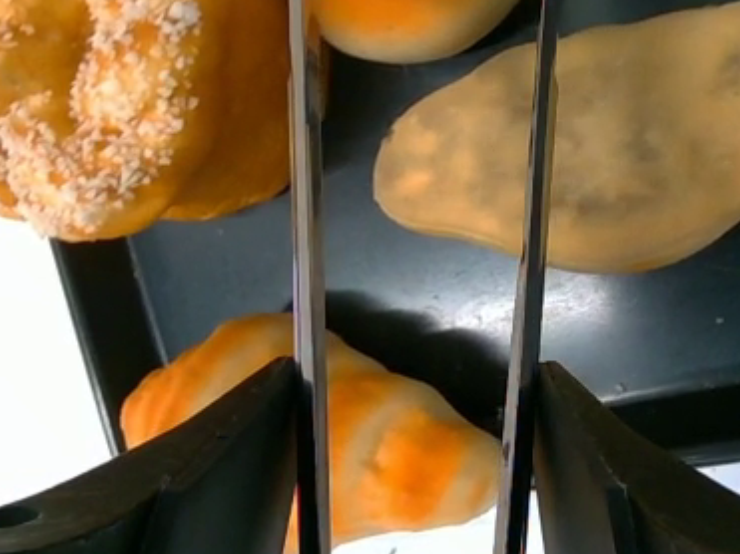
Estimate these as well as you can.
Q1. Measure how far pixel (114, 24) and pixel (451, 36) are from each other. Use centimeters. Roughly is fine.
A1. The straight-line distance between pixel (114, 24) and pixel (451, 36) is 9cm.

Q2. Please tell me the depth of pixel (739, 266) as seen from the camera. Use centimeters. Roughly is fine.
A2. Along the camera's viewing axis, pixel (739, 266) is 21cm out.

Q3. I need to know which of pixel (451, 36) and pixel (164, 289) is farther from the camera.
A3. Between pixel (451, 36) and pixel (164, 289), the object deeper in the scene is pixel (164, 289).

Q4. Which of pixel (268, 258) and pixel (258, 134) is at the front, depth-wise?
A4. Of pixel (268, 258) and pixel (258, 134), the camera is closer to pixel (258, 134).

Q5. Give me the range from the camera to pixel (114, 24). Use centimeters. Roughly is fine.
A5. The camera is separated from pixel (114, 24) by 21cm.

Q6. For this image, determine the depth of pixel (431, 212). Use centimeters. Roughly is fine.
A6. The photo places pixel (431, 212) at a depth of 21cm.

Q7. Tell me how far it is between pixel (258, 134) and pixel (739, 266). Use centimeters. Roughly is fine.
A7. The actual distance between pixel (258, 134) and pixel (739, 266) is close to 15cm.

